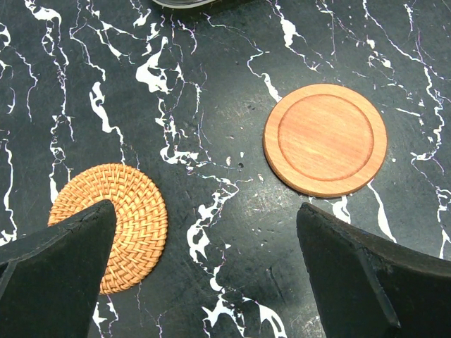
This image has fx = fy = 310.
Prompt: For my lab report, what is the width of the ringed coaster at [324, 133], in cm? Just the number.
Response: 8.8

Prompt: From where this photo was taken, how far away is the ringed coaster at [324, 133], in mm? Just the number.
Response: 228

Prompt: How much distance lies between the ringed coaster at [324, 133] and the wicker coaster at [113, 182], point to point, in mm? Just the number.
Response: 167

